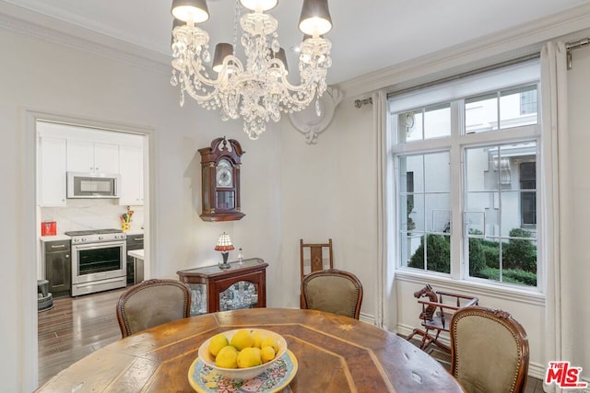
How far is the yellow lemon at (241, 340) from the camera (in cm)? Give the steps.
Opposite edges: (229, 341), (253, 341)
Real span ≈ 10.2 cm
Span in the image = 253 − 229 = 24 px
Focal length ≈ 320 px
Depth = focal length × real span / span in the image = 320 × 10.2 / 24 = 136.0 cm
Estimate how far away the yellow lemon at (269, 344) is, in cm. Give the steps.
Opposite edges: (260, 342), (278, 347)
Real span ≈ 7.9 cm
Span in the image = √((278 − 260)² + (347 − 342)²) = 19 px
Depth = focal length × real span / span in the image = 320 × 7.9 / 19 = 133.1 cm
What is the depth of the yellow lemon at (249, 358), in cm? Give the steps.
Opposite edges: (237, 357), (261, 357)
Real span ≈ 9.3 cm
Span in the image = 261 − 237 = 24 px
Depth = focal length × real span / span in the image = 320 × 9.3 / 24 = 124.0 cm
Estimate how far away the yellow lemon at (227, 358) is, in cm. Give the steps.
Opposite edges: (226, 345), (226, 368)
Real span ≈ 8.9 cm
Span in the image = 368 − 345 = 23 px
Depth = focal length × real span / span in the image = 320 × 8.9 / 23 = 123.8 cm
